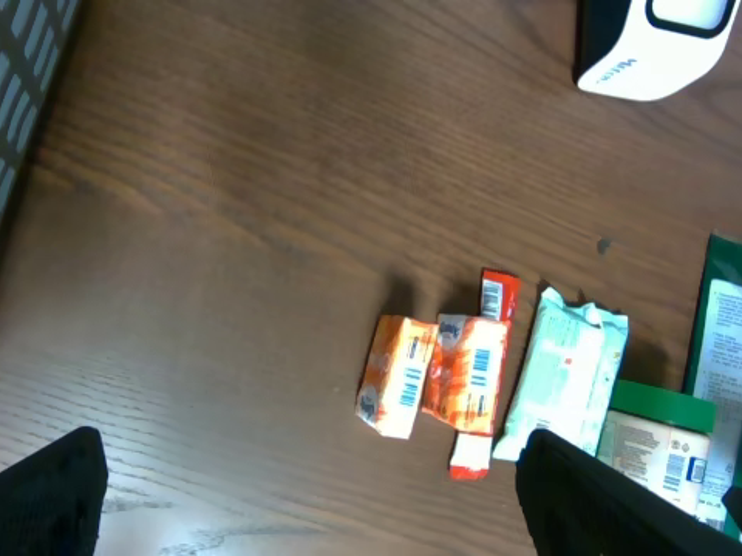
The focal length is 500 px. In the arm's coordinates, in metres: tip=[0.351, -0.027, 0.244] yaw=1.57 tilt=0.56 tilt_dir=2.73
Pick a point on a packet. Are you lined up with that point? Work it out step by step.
Packet: pixel (388, 396)
Going straight down, the gripper lands at: (215, 346)
Error right in the image ≈ 0.103 m
Error up in the image ≈ -0.027 m
Image right, in the arm's axes = (cos(yaw), sin(yaw)) = (cos(1.57), sin(1.57)) = (0.001, 1.000)
Image up, in the arm's axes = (-sin(yaw), cos(yaw)) = (-1.000, 0.001)
Move = error right × image right + error up × image up = 0.103 × (0.001, 1.000) + (-0.027) × (-1.000, 0.001) = (0.027, 0.103) m
New position = tip + move = (0.351, -0.027) + (0.027, 0.103) = (0.378, 0.076) m
Distance to move = √(0.027² + 0.103²) = 0.106 m
Lined up (within 0.02 m)? 0.106 ≥ 0.02, so no
